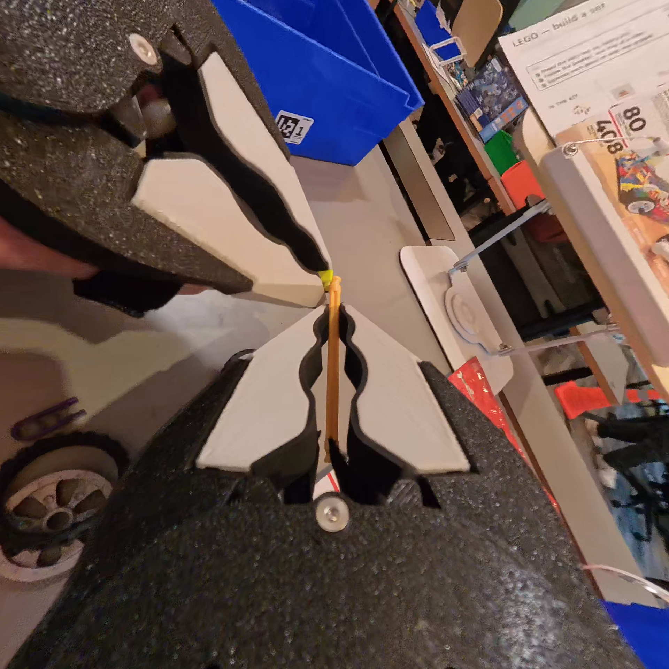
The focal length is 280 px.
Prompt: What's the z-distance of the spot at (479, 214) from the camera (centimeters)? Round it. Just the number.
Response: 296

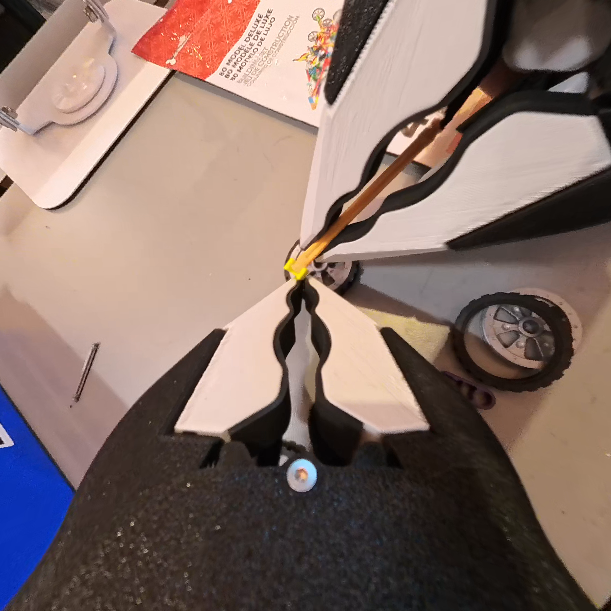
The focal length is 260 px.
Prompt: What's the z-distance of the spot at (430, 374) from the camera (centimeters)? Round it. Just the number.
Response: 8

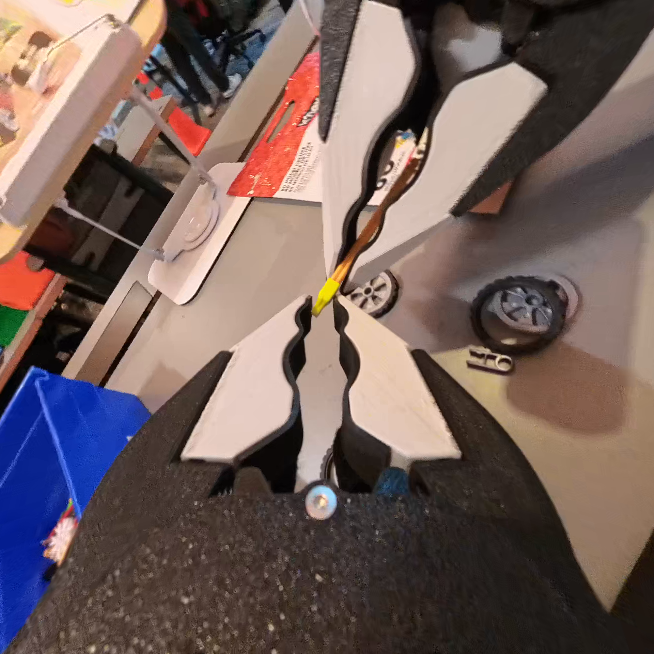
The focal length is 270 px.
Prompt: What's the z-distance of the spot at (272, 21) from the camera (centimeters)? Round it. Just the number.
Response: 297

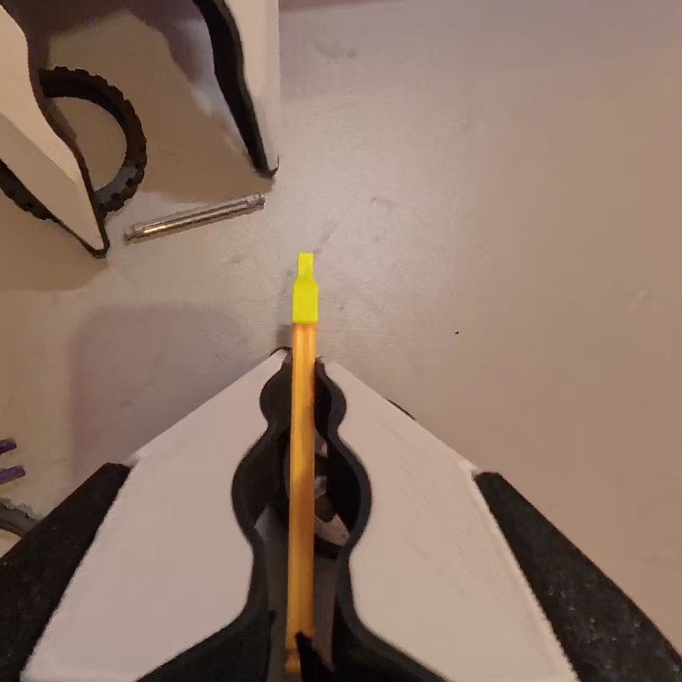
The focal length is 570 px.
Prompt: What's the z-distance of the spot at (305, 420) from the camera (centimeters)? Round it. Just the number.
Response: 13

